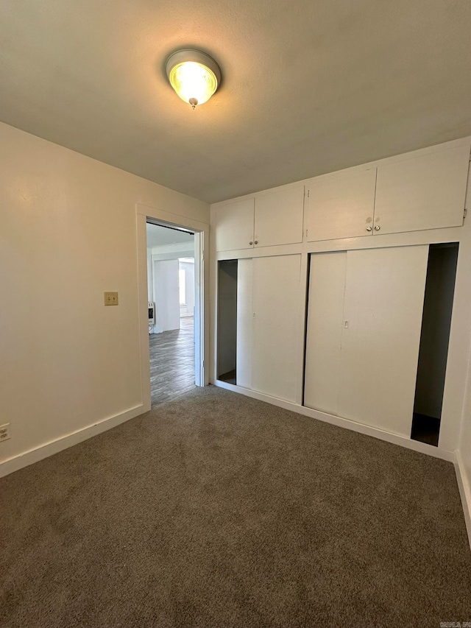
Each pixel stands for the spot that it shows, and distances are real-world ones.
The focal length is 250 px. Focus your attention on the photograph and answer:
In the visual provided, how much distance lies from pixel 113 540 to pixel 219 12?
2.53 m

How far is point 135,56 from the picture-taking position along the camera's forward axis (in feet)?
3.93

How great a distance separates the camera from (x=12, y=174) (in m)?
1.77

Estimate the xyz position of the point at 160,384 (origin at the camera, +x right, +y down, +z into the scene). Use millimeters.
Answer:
(-1068, 1001, 3541)

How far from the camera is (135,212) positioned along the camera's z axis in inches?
98.7

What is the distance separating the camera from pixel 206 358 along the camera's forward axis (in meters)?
3.47

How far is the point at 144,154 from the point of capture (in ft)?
6.81

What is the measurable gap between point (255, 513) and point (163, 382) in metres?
2.41

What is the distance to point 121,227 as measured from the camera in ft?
7.92

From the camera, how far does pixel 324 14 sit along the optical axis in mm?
1004

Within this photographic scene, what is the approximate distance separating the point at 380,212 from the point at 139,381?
2.85 metres

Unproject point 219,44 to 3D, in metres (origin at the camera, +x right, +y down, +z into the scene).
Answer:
(-0.07, -1.22, 1.13)

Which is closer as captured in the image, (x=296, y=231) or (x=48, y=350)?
(x=48, y=350)

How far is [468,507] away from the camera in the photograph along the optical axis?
1.47m

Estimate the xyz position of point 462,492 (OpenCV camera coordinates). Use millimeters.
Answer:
(1490, 1169, 1641)

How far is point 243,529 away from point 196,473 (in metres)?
0.55

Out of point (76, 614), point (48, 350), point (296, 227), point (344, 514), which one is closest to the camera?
point (76, 614)

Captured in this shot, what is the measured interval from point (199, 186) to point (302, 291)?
5.25ft

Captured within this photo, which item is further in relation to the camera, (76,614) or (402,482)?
(402,482)

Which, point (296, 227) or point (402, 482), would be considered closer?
point (402, 482)

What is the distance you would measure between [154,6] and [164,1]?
4cm

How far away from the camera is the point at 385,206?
2.14 meters

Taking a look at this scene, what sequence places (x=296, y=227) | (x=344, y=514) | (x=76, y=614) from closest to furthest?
1. (x=76, y=614)
2. (x=344, y=514)
3. (x=296, y=227)
